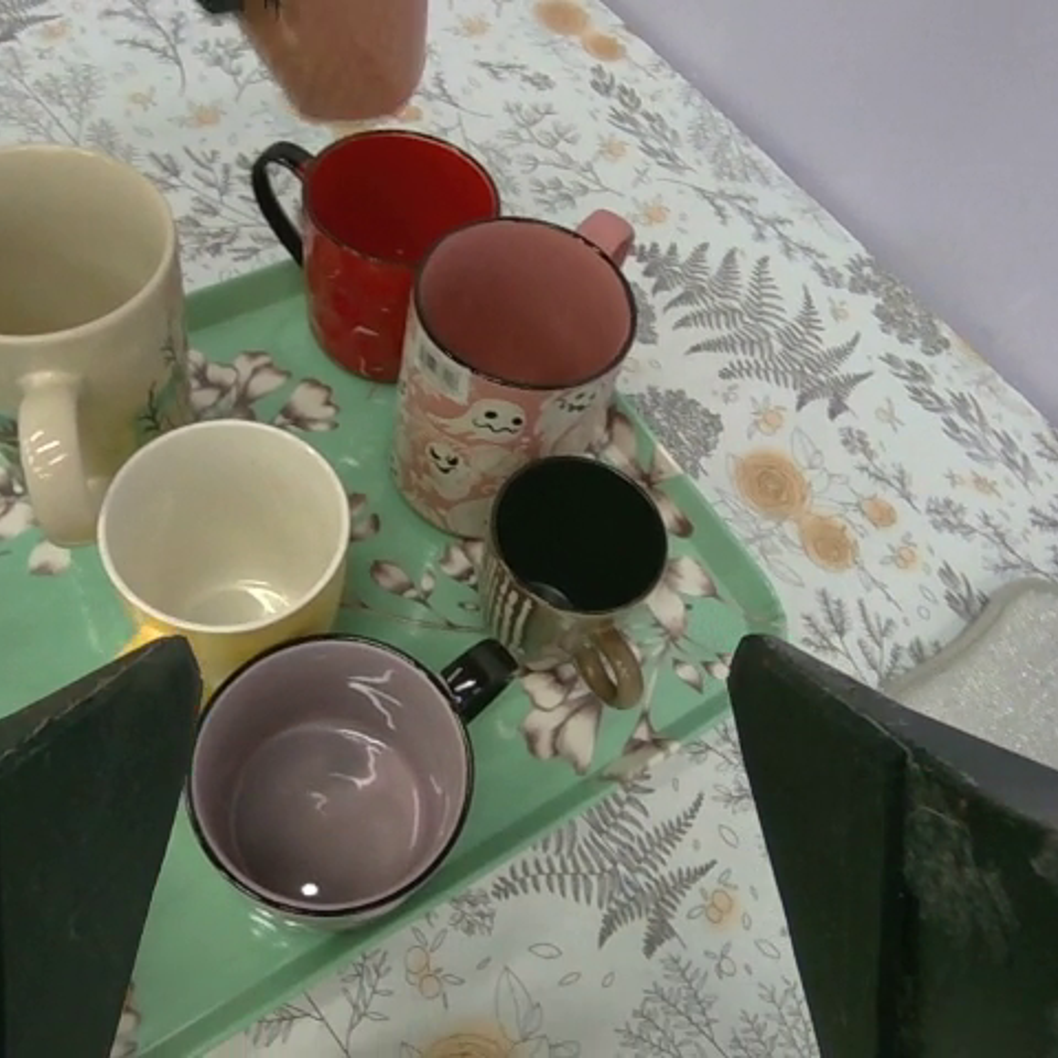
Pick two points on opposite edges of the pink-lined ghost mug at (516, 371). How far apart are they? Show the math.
True size: about 7.9 cm
Opposite edges: (404, 359), (614, 383)
Size in the image = sqrt((614 - 404)^2 + (383 - 359)^2) = 211 px
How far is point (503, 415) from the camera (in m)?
0.35
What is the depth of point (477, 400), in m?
0.35
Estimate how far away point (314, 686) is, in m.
0.34
